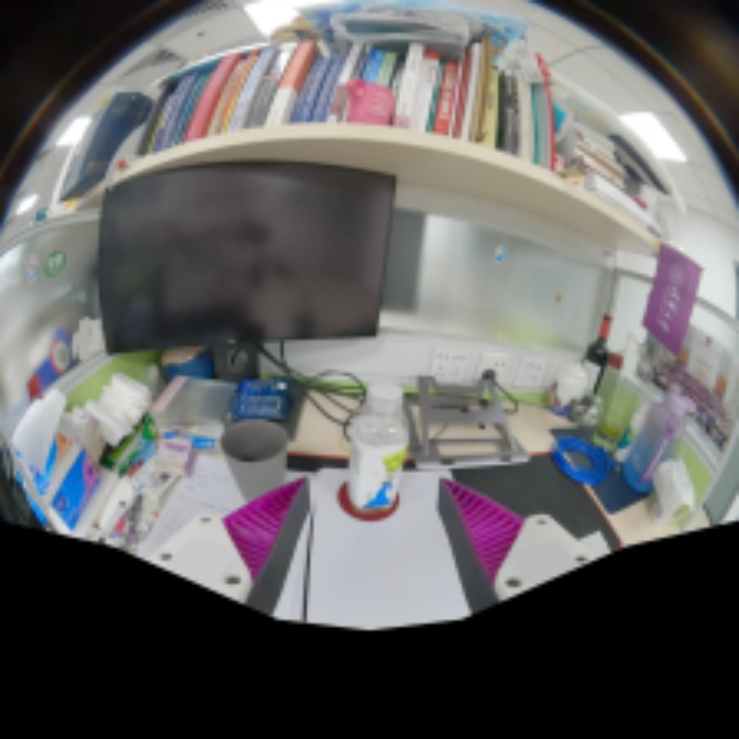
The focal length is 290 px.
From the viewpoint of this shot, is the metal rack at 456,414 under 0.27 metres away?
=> No
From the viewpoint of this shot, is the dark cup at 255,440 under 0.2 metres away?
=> No
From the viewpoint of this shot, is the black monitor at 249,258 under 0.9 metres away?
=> Yes
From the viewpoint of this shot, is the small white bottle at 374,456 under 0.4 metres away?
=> Yes
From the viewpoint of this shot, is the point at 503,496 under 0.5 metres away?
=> Yes
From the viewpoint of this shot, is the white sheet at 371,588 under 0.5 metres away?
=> Yes
